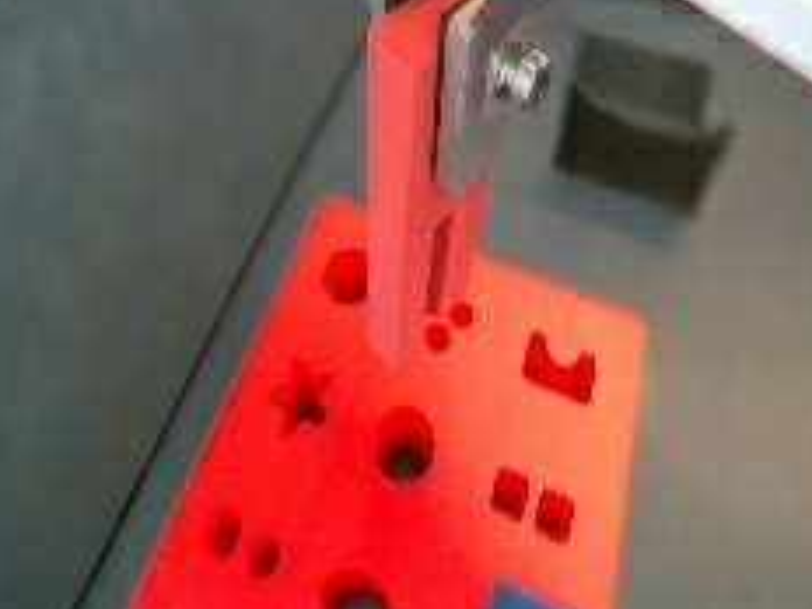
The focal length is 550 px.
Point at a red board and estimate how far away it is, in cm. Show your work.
Position in the image: (288, 505)
Edge pixels: (220, 420), (616, 569)
Size in pixels = √((616 − 220)² + (569 − 420)²) = 423 px
Physical size ≈ 22.8 cm
Depth = focal length × physical size ÷ size in pixels = 550 × 22.8 ÷ 423 = 29.6 cm
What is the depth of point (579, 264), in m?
0.430
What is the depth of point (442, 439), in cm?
31.7
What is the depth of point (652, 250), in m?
0.434
